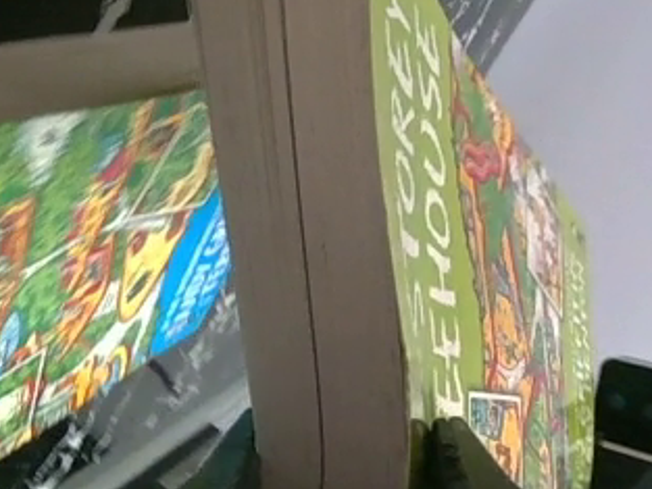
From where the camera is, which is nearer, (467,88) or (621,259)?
(467,88)

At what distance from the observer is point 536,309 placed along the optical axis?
0.241 meters

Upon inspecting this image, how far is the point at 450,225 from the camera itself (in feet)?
0.533

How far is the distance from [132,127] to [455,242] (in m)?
0.079

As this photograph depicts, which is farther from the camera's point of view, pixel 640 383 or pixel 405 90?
pixel 640 383

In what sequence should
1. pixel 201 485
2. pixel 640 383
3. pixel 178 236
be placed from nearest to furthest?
1. pixel 201 485
2. pixel 178 236
3. pixel 640 383

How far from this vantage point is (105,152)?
189 mm

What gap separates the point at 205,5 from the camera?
0.127m

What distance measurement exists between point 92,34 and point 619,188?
1.678ft

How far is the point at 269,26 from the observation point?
12.7cm

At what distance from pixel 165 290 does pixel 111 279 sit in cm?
4.1

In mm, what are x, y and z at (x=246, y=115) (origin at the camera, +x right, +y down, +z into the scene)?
(-12, -19, 126)

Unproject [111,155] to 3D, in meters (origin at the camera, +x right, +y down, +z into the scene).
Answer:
(-0.049, -0.020, 0.191)

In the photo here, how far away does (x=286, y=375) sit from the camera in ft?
0.402

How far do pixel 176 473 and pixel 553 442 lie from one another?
168 mm

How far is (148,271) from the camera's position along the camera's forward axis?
0.252m

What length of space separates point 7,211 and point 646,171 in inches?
21.42

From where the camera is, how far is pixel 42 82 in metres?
0.175

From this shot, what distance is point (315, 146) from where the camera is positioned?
0.410ft

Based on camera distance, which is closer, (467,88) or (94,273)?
(467,88)

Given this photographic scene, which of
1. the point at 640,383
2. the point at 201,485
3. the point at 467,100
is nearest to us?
the point at 201,485

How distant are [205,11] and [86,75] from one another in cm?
6.7

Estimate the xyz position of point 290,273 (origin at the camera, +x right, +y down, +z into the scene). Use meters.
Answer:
(-0.005, 0.005, 0.123)
